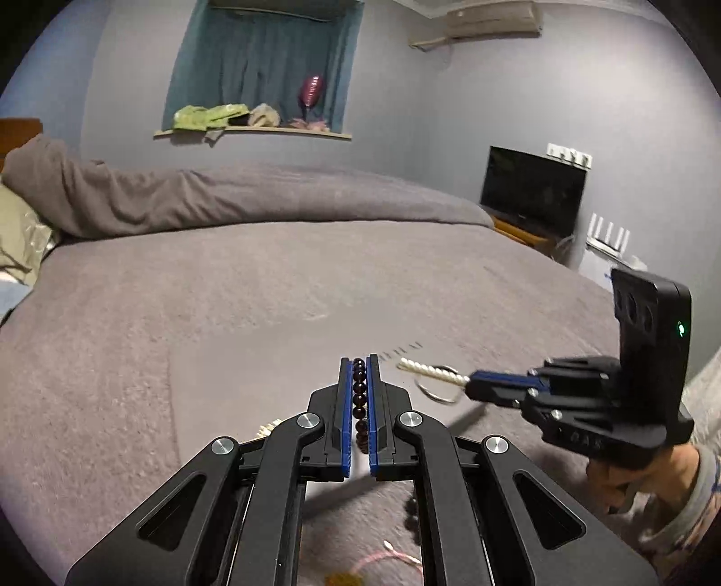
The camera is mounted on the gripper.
Find the distance between the television at (531, 189) and the camera. (in centimeters) Reply in plain English.
Answer: The depth is 137.3 cm.
I want to know how far the surface at (327, 480) is from the camera. (in centimeters) Reply in plain English.
Answer: Looks like 6.6 cm.
Which sits further from the lens, the surface at (576, 394) or the surface at (235, 110)? Reply in plain English.
Answer: The surface at (235, 110) is deeper.
The surface at (151, 274) closer than the surface at (415, 77)?
Answer: yes
Let me check the distance from the television at (531, 189) to the surface at (576, 394). (in centimeters) Reply in plain English.
Answer: ~167.7 cm
